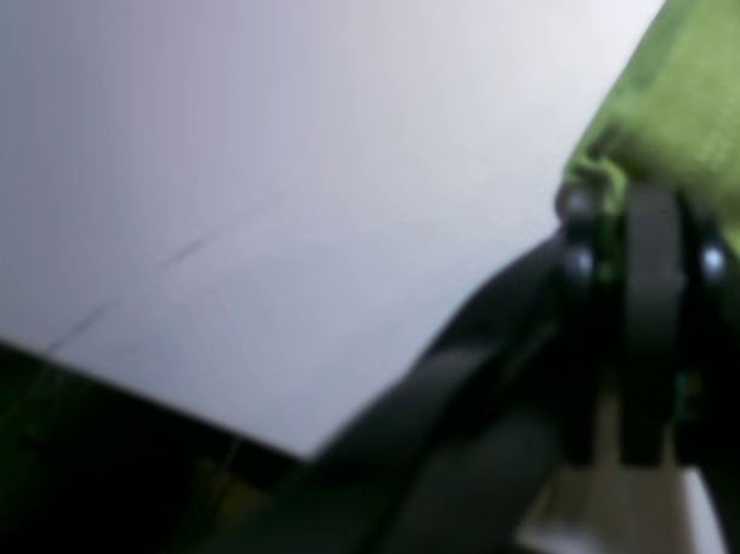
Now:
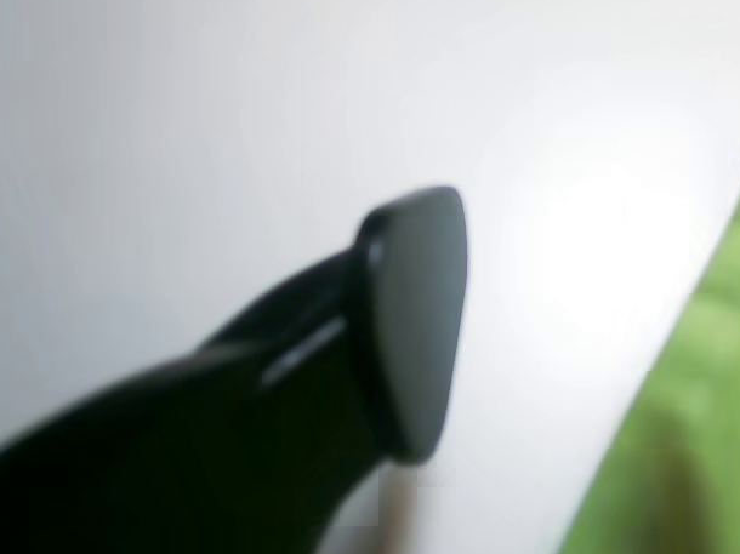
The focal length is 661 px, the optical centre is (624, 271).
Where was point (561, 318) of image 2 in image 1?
out of view
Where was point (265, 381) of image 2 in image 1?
on the gripper
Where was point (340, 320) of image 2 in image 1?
on the gripper
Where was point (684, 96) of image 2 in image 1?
out of view
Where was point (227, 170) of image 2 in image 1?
out of view
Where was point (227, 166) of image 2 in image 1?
out of view
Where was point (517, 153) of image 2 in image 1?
out of view
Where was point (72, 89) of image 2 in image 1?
out of view
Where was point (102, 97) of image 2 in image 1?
out of view
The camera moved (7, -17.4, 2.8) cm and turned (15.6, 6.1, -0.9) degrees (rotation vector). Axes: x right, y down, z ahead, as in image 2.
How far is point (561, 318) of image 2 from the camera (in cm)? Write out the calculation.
Match in image 1: out of view, so can't triangulate
Depth ~ 18.4 cm
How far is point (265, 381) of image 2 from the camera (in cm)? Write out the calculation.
Match in image 1: it moves with the camera, so can't triangulate
Depth ~ 6.7 cm
